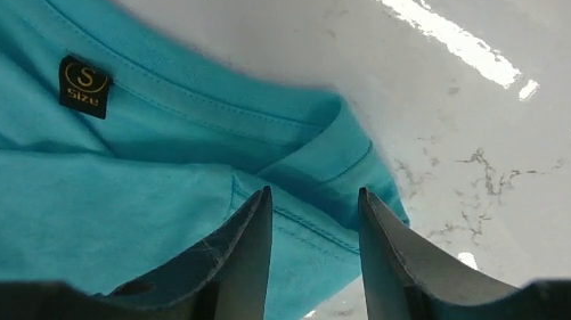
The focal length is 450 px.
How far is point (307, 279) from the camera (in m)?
0.188
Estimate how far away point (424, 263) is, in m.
0.086
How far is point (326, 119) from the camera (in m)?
0.162
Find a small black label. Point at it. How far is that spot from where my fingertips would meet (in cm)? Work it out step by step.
Where the fingertips would meet: at (313, 201), depth ≈ 14.9 cm
Small black label: at (84, 83), depth ≈ 14.5 cm
Ahead = object depth − fingertip depth = 14.5 − 14.9 = -0.4 cm
Right of the fingertips ≈ -7.5 cm
Down from the fingertips ≈ -3.9 cm
Distance = √(ahead² + right² + down²) = √((-0.4)² + (-7.5)² + (-3.9)²) = 8.5 cm
